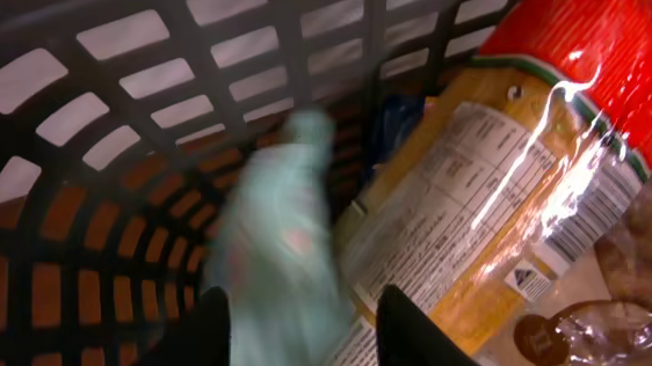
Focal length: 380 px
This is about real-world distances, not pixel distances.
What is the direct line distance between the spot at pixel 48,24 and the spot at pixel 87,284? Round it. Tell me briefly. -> About 4 in apart.
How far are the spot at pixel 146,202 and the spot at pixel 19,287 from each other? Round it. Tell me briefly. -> Best guess: 3 in.
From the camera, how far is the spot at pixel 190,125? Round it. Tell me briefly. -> That's 7 in.
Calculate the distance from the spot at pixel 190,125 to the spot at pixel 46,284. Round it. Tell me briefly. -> Around 3 in, point to point.
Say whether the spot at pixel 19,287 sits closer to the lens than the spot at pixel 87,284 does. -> yep
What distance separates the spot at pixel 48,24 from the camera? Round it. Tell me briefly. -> Roughly 4 in from the viewpoint.
